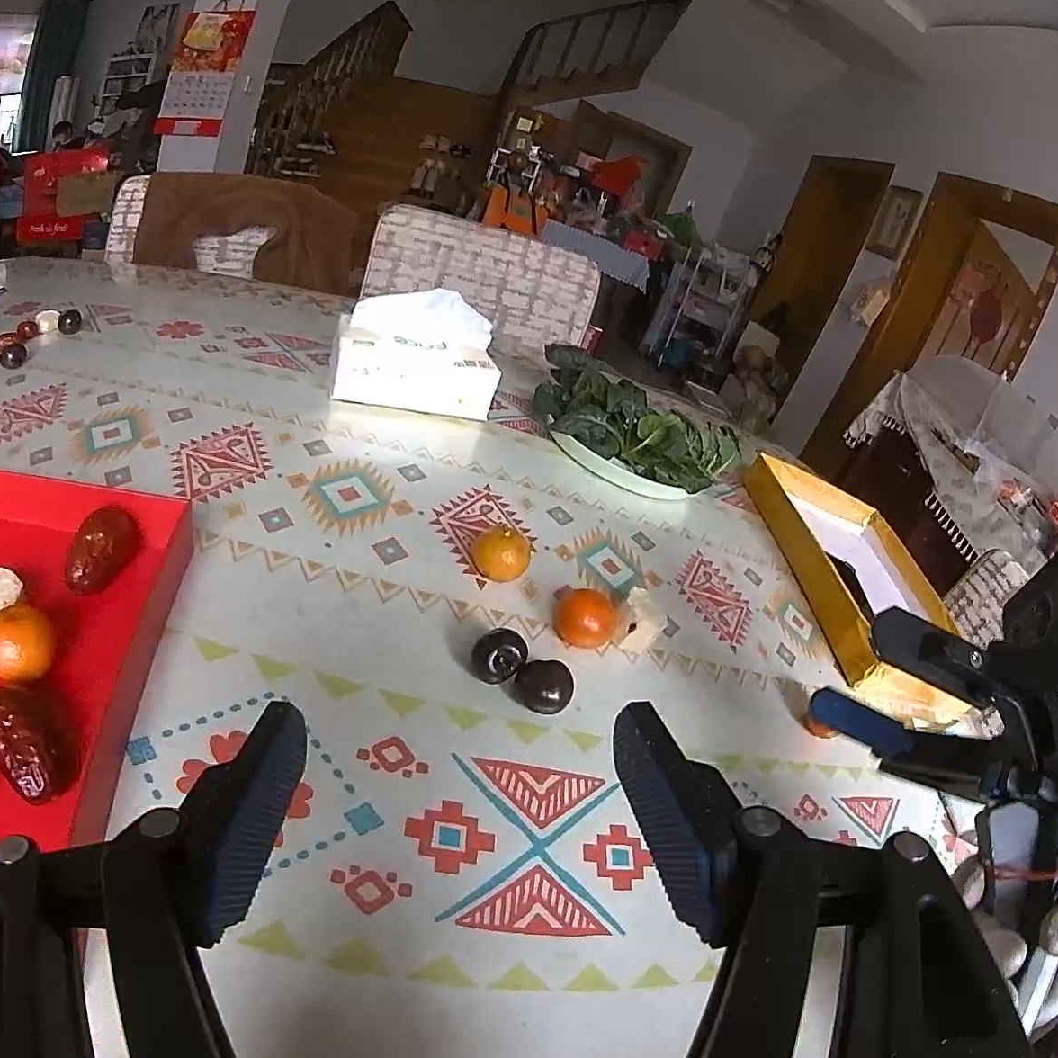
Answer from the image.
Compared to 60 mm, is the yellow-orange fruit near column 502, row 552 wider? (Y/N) N
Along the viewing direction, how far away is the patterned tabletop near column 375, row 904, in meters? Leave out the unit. 0.179
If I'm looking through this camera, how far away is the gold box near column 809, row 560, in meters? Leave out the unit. 0.441
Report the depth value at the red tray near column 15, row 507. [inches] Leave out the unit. 9.5
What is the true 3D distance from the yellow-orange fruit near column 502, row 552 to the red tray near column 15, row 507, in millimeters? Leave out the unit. 291
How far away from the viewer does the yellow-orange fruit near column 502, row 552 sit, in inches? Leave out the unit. 12.5
